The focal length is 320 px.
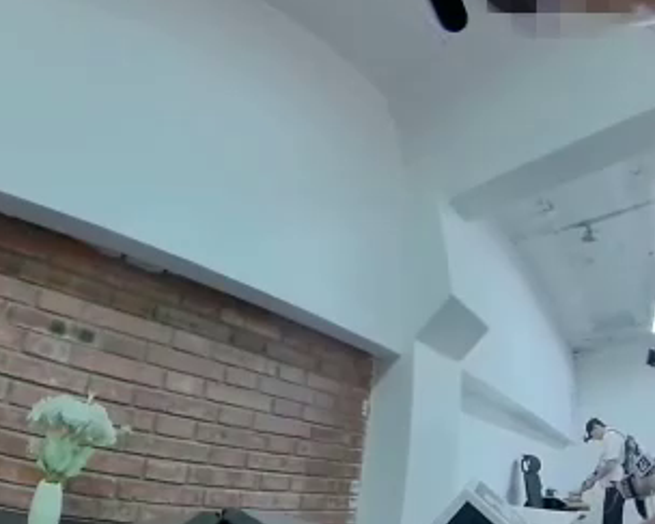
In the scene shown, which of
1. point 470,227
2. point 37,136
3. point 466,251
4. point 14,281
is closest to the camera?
point 14,281

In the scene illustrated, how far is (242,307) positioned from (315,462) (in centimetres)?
59.7

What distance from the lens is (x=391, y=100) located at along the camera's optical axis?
7.236ft

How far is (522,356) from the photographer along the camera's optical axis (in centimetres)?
253.8

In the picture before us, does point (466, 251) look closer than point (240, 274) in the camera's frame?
No

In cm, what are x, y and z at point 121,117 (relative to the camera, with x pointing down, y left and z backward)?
(-43.4, 53.2, -77.9)

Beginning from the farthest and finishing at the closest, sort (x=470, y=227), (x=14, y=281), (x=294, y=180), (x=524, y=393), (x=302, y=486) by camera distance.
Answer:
(x=524, y=393), (x=470, y=227), (x=294, y=180), (x=302, y=486), (x=14, y=281)

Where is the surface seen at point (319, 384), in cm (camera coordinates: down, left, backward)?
(43.4, 1.3, -112.1)

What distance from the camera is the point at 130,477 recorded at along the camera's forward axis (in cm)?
56.6

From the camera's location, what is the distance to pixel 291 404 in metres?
1.003

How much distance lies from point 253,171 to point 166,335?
0.586 meters

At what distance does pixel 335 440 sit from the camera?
42.74 inches

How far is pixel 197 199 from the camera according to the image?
85.2cm

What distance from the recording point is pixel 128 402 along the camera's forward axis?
639 millimetres

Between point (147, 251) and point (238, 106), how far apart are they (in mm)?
670

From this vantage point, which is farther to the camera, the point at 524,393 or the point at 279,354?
the point at 524,393

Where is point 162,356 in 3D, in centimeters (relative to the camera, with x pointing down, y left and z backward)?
(24.1, 42.7, -75.1)

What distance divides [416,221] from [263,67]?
92.1 cm

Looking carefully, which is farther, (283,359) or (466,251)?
(466,251)

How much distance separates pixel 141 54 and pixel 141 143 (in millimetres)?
401

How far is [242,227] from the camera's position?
3.044 ft

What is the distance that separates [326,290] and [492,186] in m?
0.979

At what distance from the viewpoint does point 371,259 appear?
1337mm
